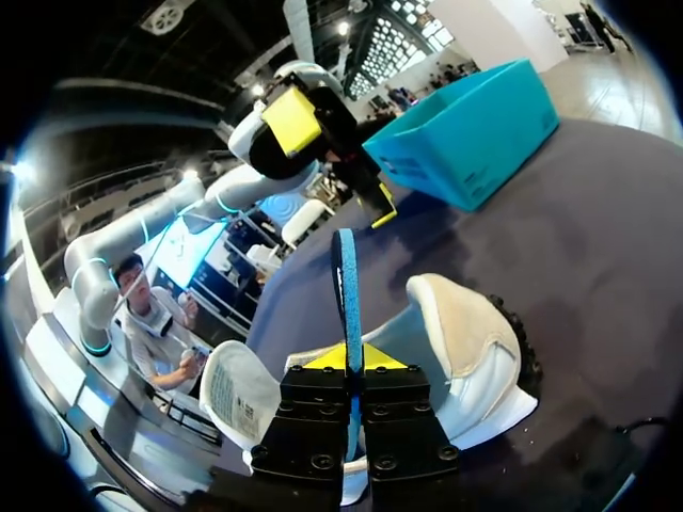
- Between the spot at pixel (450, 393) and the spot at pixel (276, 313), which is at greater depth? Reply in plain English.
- The spot at pixel (276, 313) is farther.
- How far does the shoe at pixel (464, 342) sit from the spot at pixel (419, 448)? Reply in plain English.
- Close to 1.8in.
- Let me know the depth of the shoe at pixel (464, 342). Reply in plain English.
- Its depth is about 3.1in.
